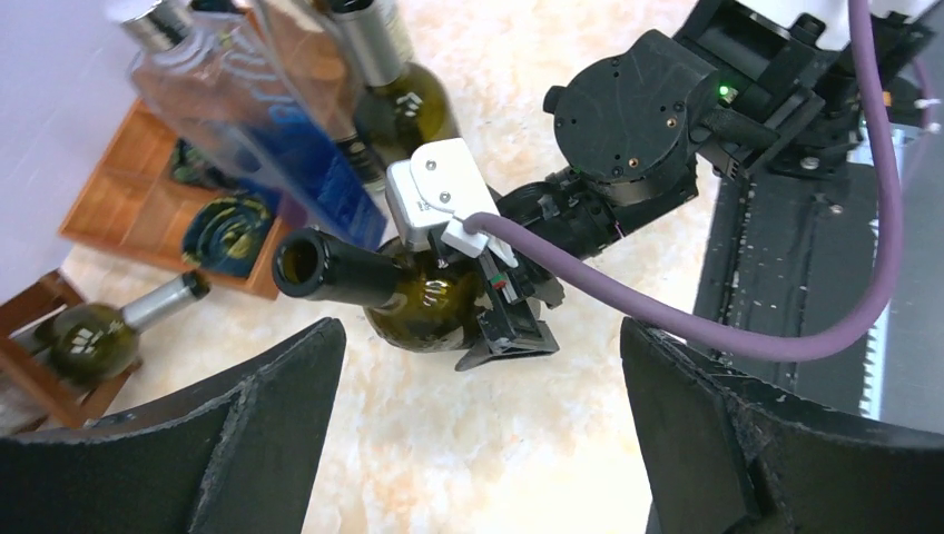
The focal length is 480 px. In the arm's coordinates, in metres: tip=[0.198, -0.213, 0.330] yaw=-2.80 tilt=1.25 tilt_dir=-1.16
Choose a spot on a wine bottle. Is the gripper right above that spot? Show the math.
Wine bottle: at (418, 295)
Where the gripper would land: (545, 413)
Gap right in the image ≈ -0.054 m
Gap up in the image ≈ 0.046 m
Image right, in the arm's axes = (cos(yaw), sin(yaw)) = (cos(-2.80), sin(-2.80)) = (-0.942, -0.335)
Image up, in the arm's axes = (-sin(yaw), cos(yaw)) = (0.335, -0.942)
Move = gap right × image right + gap up × image up = -0.054 × (-0.942, -0.335) + 0.046 × (0.335, -0.942) = (0.066, -0.025) m
Goal = tip + move = (0.198, -0.213) + (0.066, -0.025) = (0.264, -0.238) m
Distance to move = √(0.066² + (-0.025)²) = 0.071 m
Lined up (within 0.02 m)? 0.071 ≥ 0.02, so no
